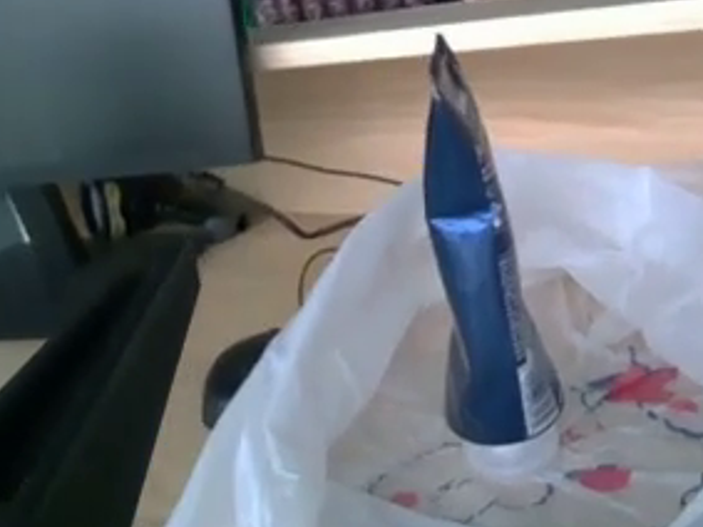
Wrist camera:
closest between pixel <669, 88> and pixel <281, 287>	pixel <669, 88>
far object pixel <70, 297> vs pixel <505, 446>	pixel <70, 297>
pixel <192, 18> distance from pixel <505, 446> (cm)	40
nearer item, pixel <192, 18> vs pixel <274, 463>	pixel <274, 463>
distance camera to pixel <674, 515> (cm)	31
